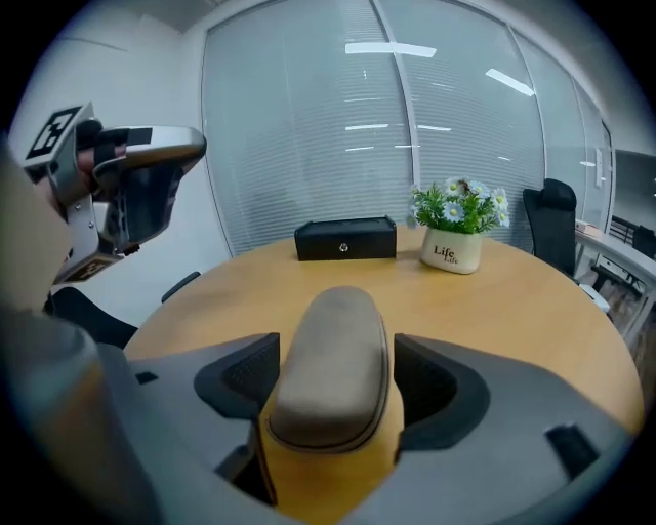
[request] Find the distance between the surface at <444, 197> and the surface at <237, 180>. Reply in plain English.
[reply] As the crow flies, the surface at <444, 197> to the surface at <237, 180> is 91 centimeters.
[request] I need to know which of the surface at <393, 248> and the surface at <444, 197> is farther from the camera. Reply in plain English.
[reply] When the surface at <393, 248> and the surface at <444, 197> are compared by camera distance, the farther is the surface at <393, 248>.
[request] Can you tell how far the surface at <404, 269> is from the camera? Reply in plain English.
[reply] The range from the camera to the surface at <404, 269> is 30 centimeters.
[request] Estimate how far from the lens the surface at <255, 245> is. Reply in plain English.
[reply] The distance between the lens and the surface at <255, 245> is 86 centimeters.
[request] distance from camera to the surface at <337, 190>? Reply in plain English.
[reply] The distance from the camera to the surface at <337, 190> is 70 centimeters.
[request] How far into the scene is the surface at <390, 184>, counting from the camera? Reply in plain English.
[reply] Along the camera's viewing axis, the surface at <390, 184> is 67 centimeters out.
